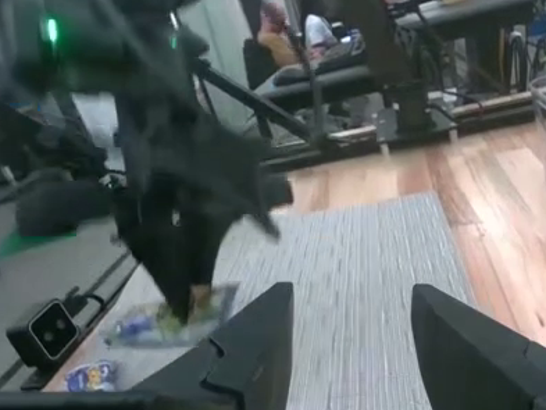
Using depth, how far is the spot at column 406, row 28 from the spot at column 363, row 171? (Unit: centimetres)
20.7 centimetres

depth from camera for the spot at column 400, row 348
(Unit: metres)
0.313 metres

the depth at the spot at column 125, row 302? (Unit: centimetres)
49.8 centimetres

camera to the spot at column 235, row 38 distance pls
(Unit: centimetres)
350.0 centimetres

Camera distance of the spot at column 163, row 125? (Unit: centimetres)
29.8 centimetres

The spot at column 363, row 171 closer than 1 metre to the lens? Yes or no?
Yes

